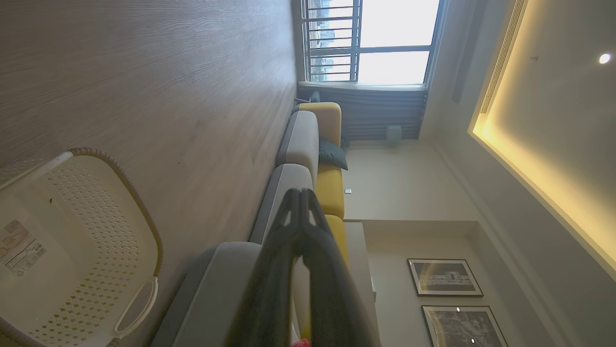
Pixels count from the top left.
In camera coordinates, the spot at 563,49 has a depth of 225.8 cm.
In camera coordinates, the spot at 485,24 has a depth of 310.8 cm.
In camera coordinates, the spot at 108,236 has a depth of 46.5 cm.
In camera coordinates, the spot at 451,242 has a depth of 291.6 cm.
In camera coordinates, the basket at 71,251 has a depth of 42.8 cm.
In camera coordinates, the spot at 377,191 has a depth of 310.0 cm.
